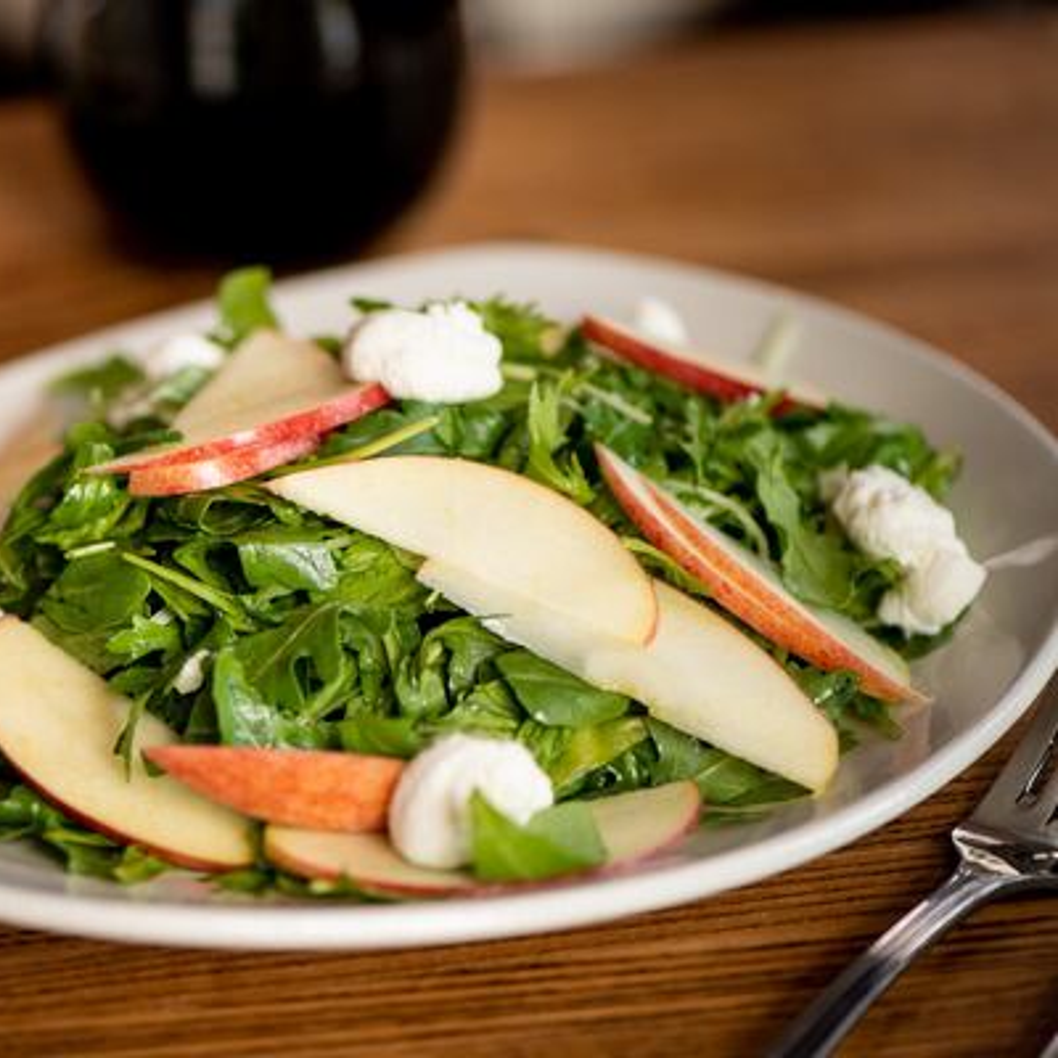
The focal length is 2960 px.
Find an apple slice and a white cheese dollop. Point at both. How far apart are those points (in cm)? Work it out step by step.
Apple slice: pixel (403, 876), depth ≈ 45.1 cm
White cheese dollop: pixel (450, 792), depth ≈ 45.2 cm
Difference across the image ≈ 1.5 cm
Depth difference = 45.2 - 45.1 = 0.1 cm
Total distance = sqrt(difference across the image^2 + depth difference^2) = sqrt(1.5^2 + 0.1^2) = 1.5 cm
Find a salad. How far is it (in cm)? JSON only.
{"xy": [398, 599], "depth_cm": 49.2}
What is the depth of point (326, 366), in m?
0.532
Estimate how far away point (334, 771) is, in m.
0.460
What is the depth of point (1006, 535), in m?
0.533
